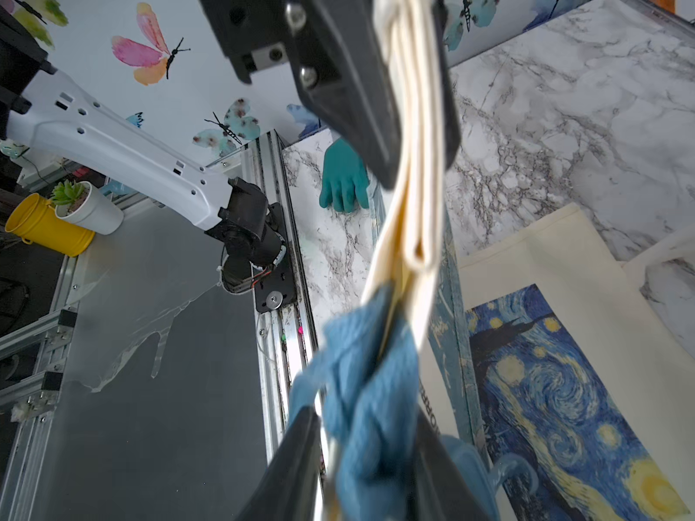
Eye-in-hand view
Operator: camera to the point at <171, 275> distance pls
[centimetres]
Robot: 58.7
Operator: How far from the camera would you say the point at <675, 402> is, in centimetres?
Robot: 29.4
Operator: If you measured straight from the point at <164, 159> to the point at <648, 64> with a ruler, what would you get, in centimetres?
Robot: 72.9
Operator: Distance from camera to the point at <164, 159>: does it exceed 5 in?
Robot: Yes
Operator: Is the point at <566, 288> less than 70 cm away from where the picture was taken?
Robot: Yes
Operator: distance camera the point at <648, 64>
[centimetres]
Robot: 46.1
